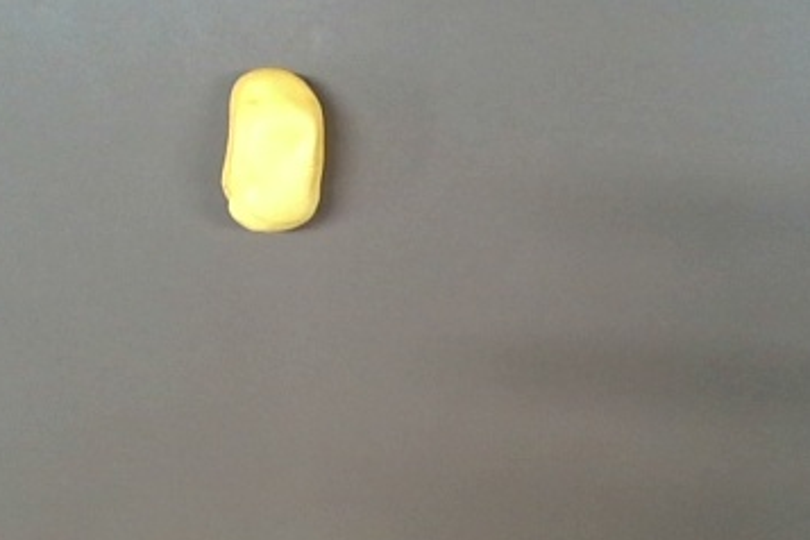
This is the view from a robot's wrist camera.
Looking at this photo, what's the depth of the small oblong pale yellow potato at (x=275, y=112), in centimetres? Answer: Maybe 49.4 cm.
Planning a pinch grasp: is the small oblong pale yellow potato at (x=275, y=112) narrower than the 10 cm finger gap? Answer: yes
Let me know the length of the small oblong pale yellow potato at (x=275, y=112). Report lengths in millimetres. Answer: Roughly 91 mm.
